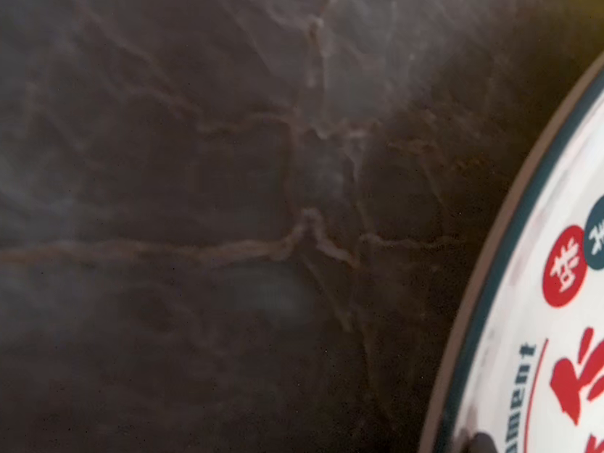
Does point (584, 343) lie farther from the camera than point (230, 40)?

Yes.

Camera distance of point (113, 359)? (in cm) A rough figure will do. Spell it out.

Seven centimetres.

Is the gap between the camera and point (183, 412) smaller than 6 centimetres?

No.

Give the depth of point (218, 12) relative to the camera. (in cm) A rough figure will do. Spell it out.

Seven centimetres.

From where this photo was taken, how far away is point (125, 341)? (in cm) A rough figure will do. Spell it out.

Seven centimetres.

If I'm looking through this camera, how far away is point (121, 396)? (in cm) A rough figure will do. Spell it out.

Eight centimetres.

From point (125, 341), how far is point (584, 343)? (in cm) A rough figure will do. Spell it out.

Ten centimetres.

So how far is point (218, 12) from point (183, 412)? (in cm) A rough figure will do. Spell it out.

Five centimetres.

